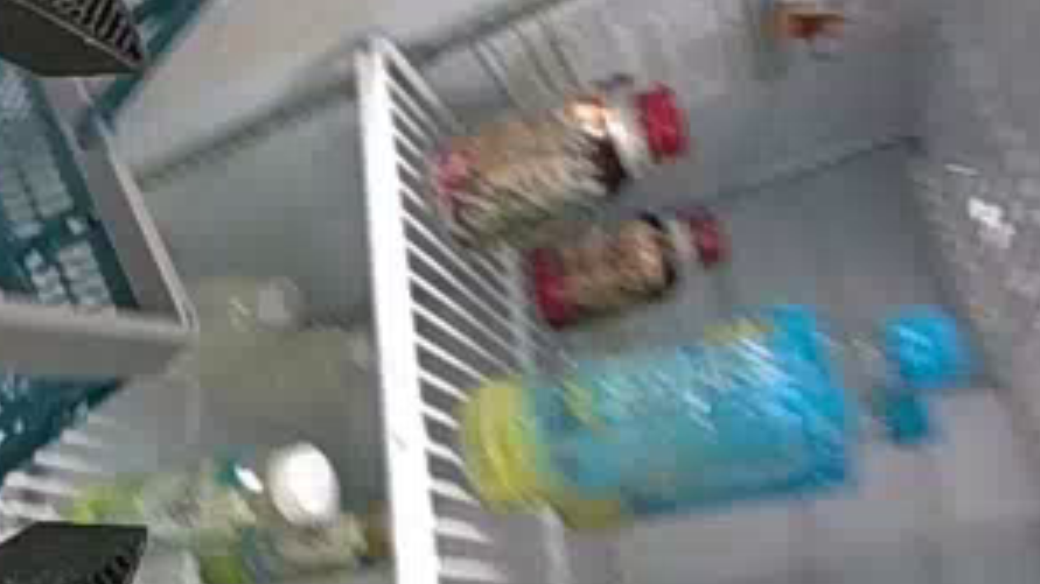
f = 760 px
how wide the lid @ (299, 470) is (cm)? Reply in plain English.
Approximately 3.7cm.
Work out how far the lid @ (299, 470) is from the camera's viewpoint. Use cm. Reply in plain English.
Estimated at 41.9cm.
